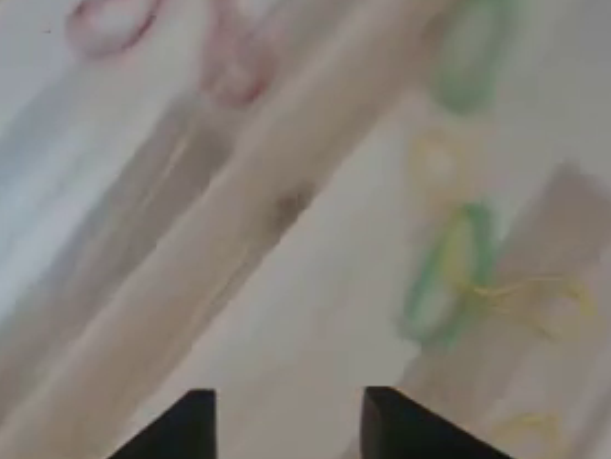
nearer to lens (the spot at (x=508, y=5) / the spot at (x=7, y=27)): the spot at (x=7, y=27)
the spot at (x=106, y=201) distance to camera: 33.1 centimetres
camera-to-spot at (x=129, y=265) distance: 32.9 centimetres
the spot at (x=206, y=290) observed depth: 33.6 centimetres
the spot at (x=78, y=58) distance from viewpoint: 34.0 centimetres
